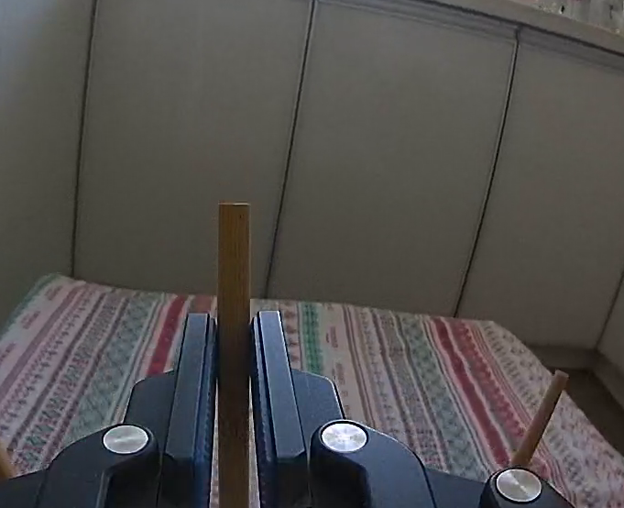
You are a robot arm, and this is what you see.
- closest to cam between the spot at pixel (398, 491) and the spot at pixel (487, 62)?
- the spot at pixel (398, 491)
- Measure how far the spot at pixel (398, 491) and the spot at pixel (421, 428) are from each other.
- roughly 448 mm
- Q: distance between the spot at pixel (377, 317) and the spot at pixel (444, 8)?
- roughly 613 mm
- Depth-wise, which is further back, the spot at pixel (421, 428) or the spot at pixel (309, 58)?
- the spot at pixel (309, 58)
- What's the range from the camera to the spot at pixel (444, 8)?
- roughly 950 mm
